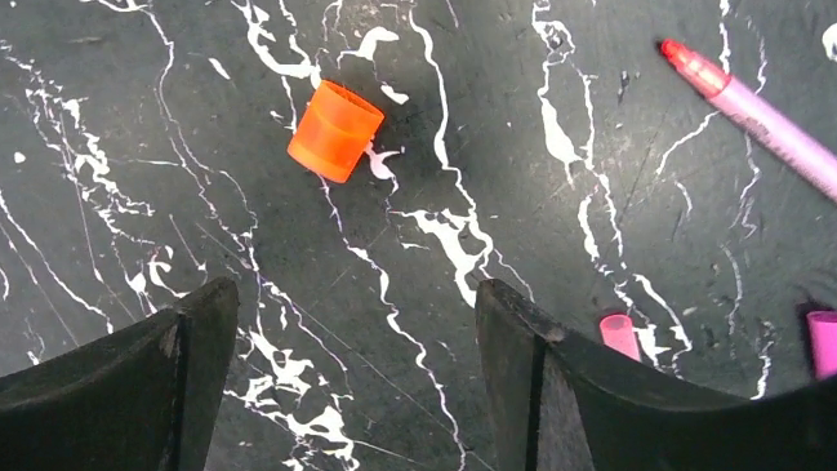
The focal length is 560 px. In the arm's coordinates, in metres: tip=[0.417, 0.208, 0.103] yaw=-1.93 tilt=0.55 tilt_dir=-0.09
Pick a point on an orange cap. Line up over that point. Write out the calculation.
Orange cap: pixel (335, 132)
Where the gripper would land: (394, 198)
Offset right in the picture ~ -0.021 m
Offset up in the picture ~ 0.030 m
Picture right, in the arm's axes = (cos(yaw), sin(yaw)) = (cos(-1.93), sin(-1.93)) = (-0.352, -0.936)
Picture up, in the arm's axes = (-sin(yaw), cos(yaw)) = (0.936, -0.352)
Move = offset right * picture right + offset up * picture up = -0.021 * (-0.352, -0.936) + 0.030 * (0.936, -0.352) = (0.035, 0.009) m
Target = tip + move = (0.417, 0.208) + (0.035, 0.009) = (0.452, 0.217) m
Distance to move = sqrt(0.035**2 + 0.009**2) = 0.036 m
Lined up before moving (within 0.02 m)? 0.036 >= 0.02, so no
